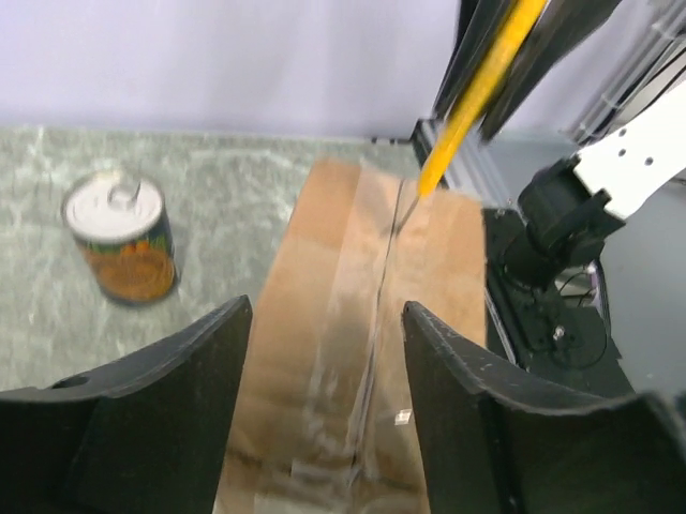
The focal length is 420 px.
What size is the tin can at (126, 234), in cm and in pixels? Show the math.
Actual span ≈ 12.2 cm
Opposite edges: (96, 173), (159, 299)
Span in pixels = √((159 - 96)² + (299 - 173)²) = 141 px
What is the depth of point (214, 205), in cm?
48.6
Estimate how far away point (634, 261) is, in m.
0.557
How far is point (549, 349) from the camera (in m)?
0.444
